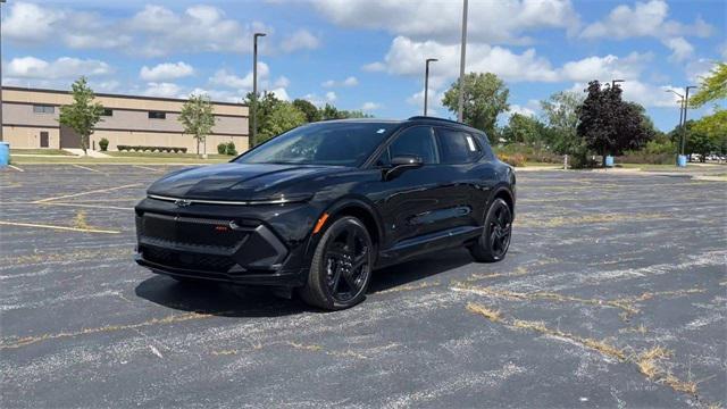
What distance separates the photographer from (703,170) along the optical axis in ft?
149

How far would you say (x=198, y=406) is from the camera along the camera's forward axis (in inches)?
135

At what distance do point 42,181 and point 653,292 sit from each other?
17624mm

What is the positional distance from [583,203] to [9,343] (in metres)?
14.3

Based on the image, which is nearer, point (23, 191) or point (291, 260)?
point (291, 260)

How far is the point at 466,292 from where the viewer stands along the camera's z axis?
240 inches

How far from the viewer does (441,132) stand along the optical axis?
695 centimetres

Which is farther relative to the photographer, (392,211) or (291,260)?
(392,211)

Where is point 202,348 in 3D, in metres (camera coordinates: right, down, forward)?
(-1.09, 0.97, 4.31)

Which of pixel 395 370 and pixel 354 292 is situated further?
pixel 354 292

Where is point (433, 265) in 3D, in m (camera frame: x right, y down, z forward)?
(0.81, 0.71, 7.40)

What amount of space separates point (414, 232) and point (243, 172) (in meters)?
1.75

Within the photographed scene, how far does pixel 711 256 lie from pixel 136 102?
69600mm

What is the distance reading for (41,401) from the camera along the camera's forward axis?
3.44m

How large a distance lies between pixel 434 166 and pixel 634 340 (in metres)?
2.64

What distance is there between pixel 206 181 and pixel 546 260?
4.59 meters

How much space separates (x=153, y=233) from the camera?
5.14 metres

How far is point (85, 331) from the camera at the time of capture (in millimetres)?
4641

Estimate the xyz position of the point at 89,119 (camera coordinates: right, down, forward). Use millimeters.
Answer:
(-21642, -6676, 50250)

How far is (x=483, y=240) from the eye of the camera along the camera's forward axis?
7410 millimetres

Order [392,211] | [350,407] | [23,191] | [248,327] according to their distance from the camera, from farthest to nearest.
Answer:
[23,191]
[392,211]
[248,327]
[350,407]

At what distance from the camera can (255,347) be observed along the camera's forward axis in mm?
4363

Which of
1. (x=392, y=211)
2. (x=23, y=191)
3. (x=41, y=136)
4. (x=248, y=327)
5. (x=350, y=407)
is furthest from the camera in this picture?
(x=41, y=136)
